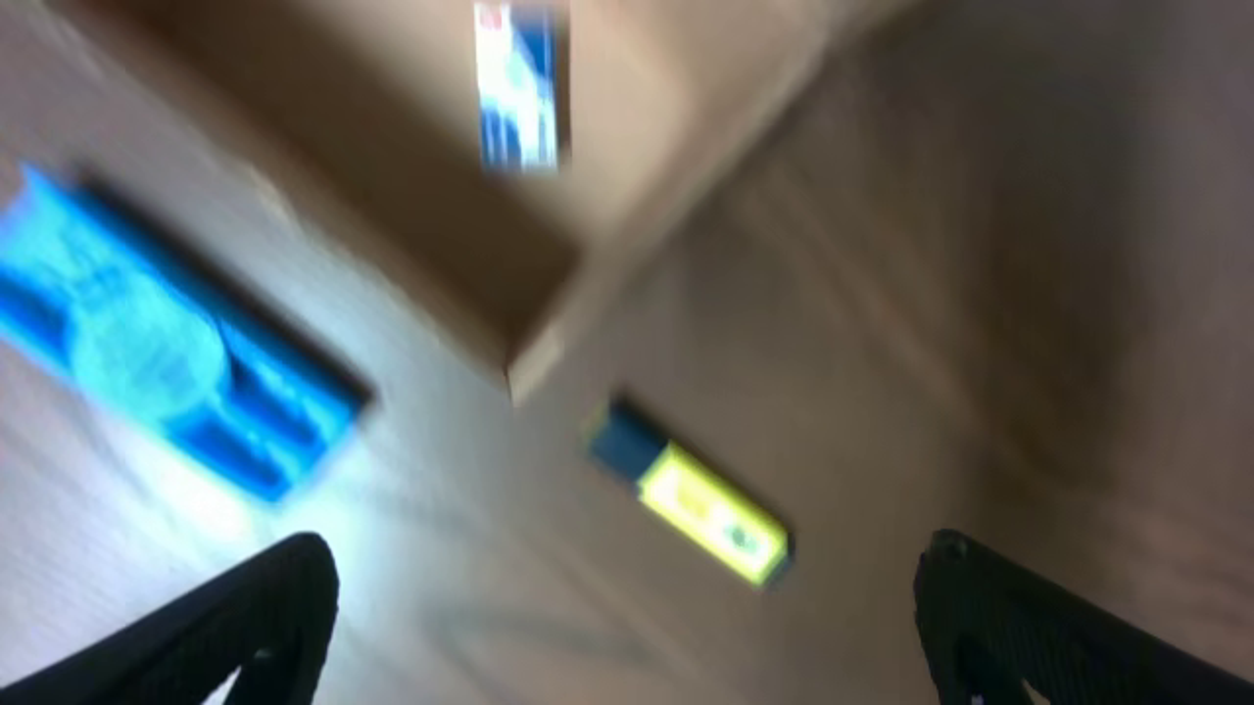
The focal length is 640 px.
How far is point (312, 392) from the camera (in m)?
0.261
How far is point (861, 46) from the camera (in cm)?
27.7
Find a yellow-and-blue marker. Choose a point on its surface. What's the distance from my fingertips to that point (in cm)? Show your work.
Where the fingertips would meet: pixel (619, 582), depth ≈ 9.5 cm
Yellow-and-blue marker: pixel (698, 512), depth ≈ 29.4 cm
Forward = object depth - fingertip depth = 29.4 - 9.5 = 19.9 cm
Right of the fingertips ≈ 3.6 cm
Down from the fingertips ≈ 4.0 cm
Distance = √(forward² + right² + down²) = √(19.9² + 3.6² + 4.0²) = 20.6 cm
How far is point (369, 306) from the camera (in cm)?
26.6
